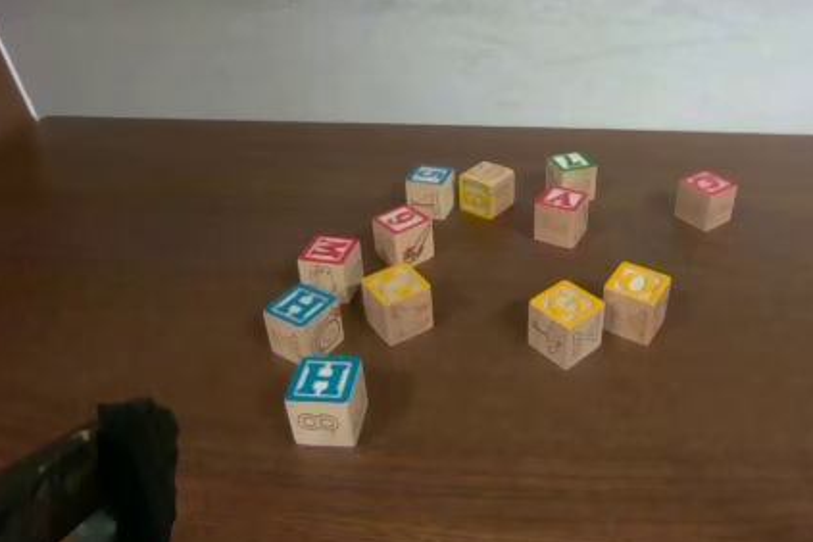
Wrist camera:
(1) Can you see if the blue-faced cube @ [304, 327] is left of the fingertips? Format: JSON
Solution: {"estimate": true}
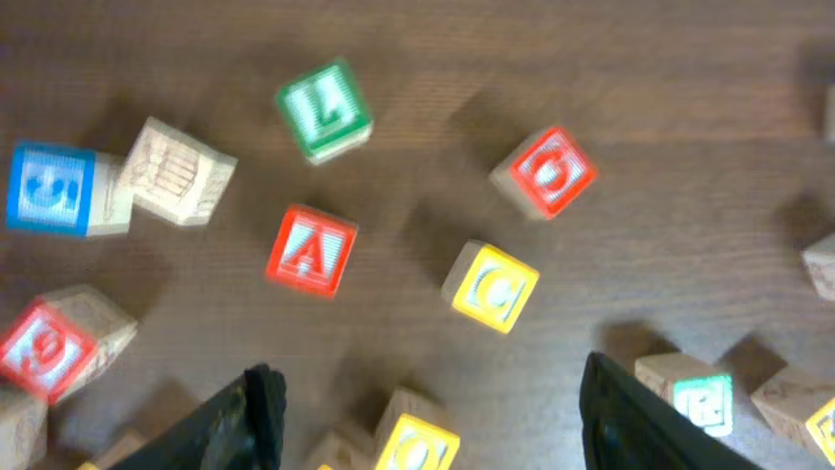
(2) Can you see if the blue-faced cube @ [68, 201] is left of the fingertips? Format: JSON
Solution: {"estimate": true}
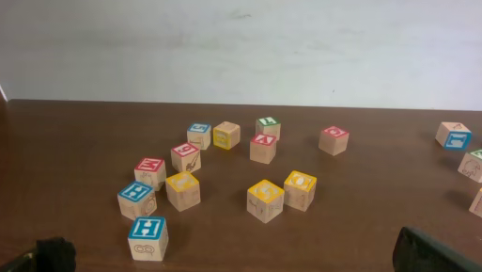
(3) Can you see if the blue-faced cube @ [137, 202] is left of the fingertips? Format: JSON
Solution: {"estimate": true}
